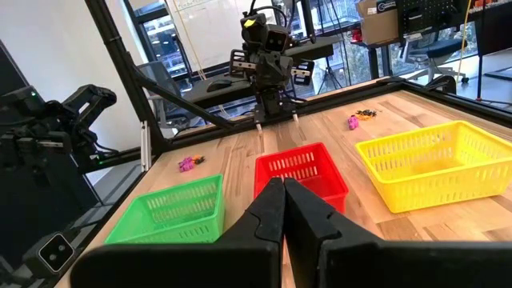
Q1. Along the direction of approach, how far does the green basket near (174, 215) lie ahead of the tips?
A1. 26.8cm.

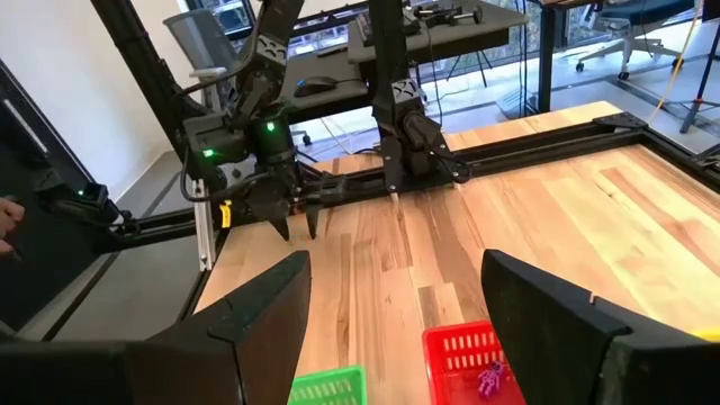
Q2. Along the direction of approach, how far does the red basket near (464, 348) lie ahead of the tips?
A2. 17.9cm.

